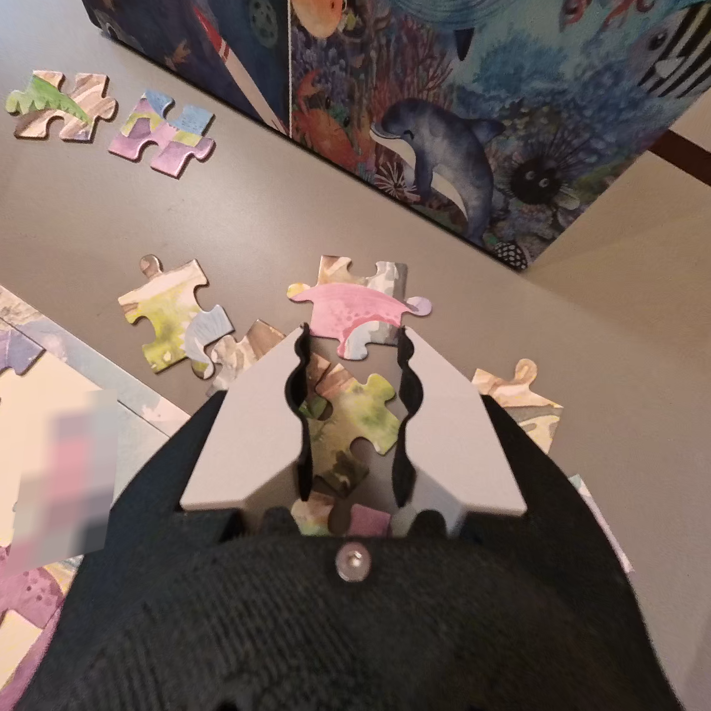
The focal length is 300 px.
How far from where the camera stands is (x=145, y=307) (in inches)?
6.19

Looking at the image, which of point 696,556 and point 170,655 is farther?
point 696,556

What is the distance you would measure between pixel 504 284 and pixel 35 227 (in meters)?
0.258

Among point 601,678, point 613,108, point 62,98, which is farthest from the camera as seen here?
point 62,98

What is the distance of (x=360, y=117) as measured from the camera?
144mm

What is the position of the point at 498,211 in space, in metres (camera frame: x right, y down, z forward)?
(0.068, -0.069, 0.142)

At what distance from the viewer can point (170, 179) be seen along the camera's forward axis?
0.171 m

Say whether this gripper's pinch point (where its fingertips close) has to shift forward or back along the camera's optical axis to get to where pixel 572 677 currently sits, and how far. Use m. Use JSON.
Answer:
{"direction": "back", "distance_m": 0.114}

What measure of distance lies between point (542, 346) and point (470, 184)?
3.46 inches

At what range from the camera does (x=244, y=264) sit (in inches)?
6.38

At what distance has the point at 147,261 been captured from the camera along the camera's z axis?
0.161 metres

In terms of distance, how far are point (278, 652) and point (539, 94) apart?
0.548ft

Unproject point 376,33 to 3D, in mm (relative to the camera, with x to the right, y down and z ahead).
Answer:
(8, -127, 118)

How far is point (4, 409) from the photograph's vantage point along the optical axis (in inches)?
5.80

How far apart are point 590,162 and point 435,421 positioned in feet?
0.381

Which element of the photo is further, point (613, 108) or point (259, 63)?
point (259, 63)

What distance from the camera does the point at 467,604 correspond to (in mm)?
45

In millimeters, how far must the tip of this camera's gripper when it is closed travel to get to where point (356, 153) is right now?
93

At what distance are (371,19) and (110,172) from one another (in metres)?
0.159

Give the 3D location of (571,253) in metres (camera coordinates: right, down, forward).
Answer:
(0.119, -0.056, 0.163)

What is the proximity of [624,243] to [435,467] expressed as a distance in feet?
0.599

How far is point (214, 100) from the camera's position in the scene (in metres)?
0.181

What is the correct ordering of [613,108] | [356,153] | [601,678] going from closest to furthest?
[601,678] < [613,108] < [356,153]

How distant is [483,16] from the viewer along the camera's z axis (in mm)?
100

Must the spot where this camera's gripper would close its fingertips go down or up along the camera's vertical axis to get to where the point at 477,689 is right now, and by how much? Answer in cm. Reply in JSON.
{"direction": "down", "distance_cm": 5.7}

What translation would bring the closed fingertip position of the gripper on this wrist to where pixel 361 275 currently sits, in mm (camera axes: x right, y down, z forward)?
(3, -29, 8)

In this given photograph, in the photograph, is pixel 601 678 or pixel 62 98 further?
pixel 62 98
